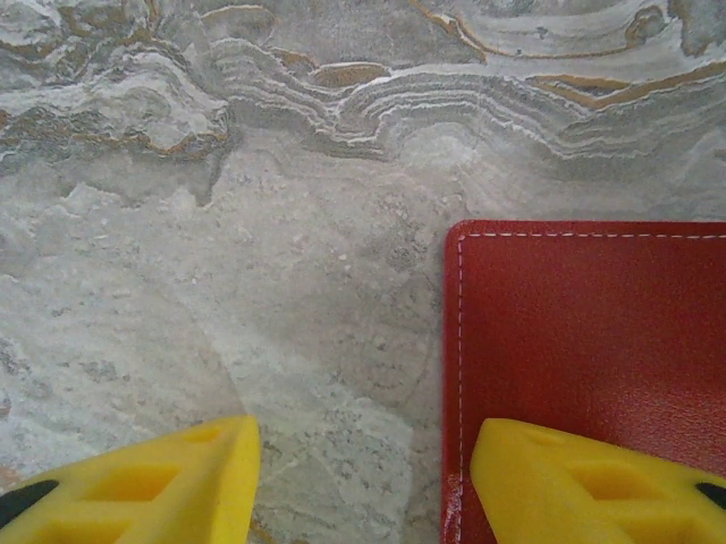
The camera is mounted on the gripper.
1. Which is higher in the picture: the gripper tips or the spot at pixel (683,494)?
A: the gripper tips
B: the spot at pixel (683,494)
A: the gripper tips
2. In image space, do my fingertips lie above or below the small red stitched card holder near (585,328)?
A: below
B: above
A: below
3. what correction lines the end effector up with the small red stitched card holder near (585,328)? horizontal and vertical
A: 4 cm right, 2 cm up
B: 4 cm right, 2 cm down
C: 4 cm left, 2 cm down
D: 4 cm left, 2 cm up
A: 4 cm right, 2 cm up
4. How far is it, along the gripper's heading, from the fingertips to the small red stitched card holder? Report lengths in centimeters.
1 cm
